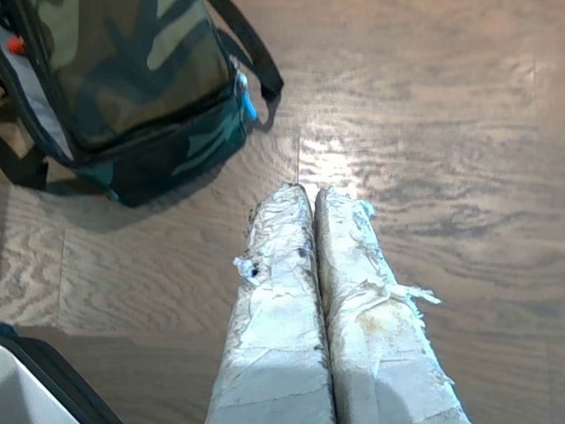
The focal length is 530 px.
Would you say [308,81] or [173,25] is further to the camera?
[308,81]

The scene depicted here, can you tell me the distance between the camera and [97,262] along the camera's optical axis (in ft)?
2.194

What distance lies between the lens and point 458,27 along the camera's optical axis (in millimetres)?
749

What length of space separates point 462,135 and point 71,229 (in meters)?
0.528

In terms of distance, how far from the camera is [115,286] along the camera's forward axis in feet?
2.176

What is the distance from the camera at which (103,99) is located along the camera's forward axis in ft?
1.779

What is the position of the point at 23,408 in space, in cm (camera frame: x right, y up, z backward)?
(-20.1, -15.2, -39.5)

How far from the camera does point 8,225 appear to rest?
675mm

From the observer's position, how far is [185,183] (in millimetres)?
690

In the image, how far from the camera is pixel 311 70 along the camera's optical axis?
731 millimetres

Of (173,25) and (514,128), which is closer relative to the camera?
(173,25)

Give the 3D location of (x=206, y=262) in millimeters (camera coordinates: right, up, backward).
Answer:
(-97, -65, -673)

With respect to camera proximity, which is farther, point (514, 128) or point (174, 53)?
point (514, 128)

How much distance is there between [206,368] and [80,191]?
28.2cm

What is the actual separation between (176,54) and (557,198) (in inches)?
20.18

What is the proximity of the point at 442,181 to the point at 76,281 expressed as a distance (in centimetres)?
49.0

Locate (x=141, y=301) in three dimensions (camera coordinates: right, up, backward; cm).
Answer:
(-17.8, -11.4, -66.0)

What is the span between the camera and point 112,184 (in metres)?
0.591

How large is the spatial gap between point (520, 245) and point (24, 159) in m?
0.657

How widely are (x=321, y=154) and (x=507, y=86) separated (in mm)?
270

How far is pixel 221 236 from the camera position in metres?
0.680
